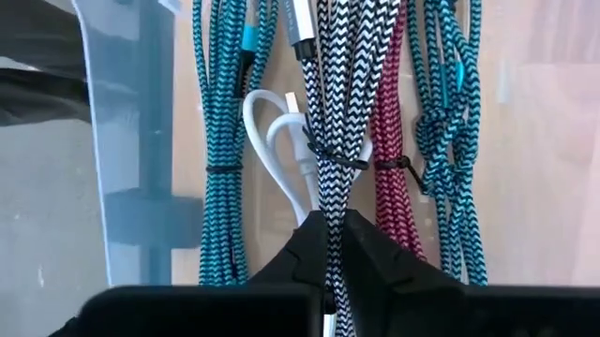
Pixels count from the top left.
Query: Distance between the spot at (344, 237) and the spot at (485, 95) please
Use centimetres. Tell me briefly.
Result: Looks like 8.8 cm.
Query: the depth at the spot at (360, 33), in centimetres? Tell me briefly.
Result: Roughly 9.2 cm.
Query: How far does the spot at (485, 95) lie from the point of view of this shot, in centimetres? Tell me briefly.
Result: The spot at (485, 95) sits about 12.5 cm away.
Query: Figure out whether the spot at (563, 228) or the spot at (330, 227) is nearer the camera. Tell me briefly.
Result: Going with the spot at (330, 227).
Query: need distance the spot at (581, 266) to the spot at (563, 228)
Use centimetres. Tell me briefly.
Result: Somewhere around 1.7 cm.
Query: Work out how far the spot at (581, 266) is from the camera's viewpoint. Use centimetres. Tell me briefly.
Result: About 12.5 cm.
Query: From where this photo was taken, how far away is the spot at (344, 237), in centimetres? Tell me briefly.
Result: Its depth is about 9.1 cm.
